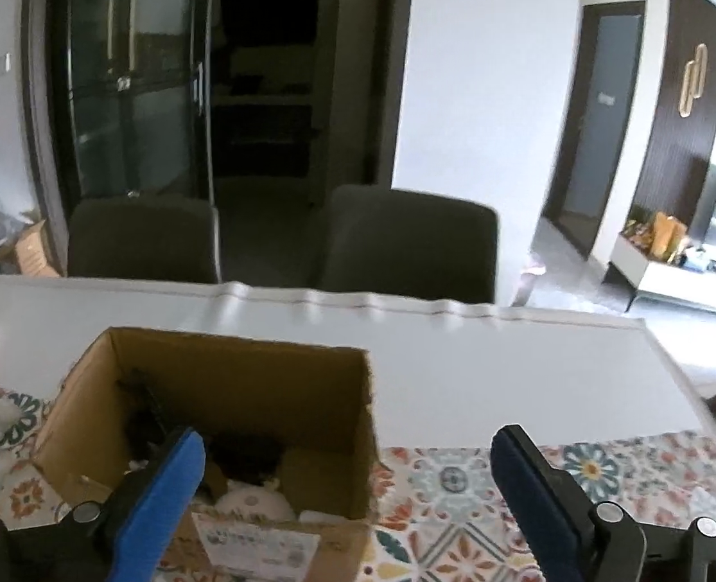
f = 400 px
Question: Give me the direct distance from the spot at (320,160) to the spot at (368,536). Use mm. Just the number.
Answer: 1602

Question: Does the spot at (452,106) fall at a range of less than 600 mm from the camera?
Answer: nope

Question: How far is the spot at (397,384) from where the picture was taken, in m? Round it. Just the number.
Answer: 0.49

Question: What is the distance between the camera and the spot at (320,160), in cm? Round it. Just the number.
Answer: 163

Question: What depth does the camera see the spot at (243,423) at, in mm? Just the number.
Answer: 355

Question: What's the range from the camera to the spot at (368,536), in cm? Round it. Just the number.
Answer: 19

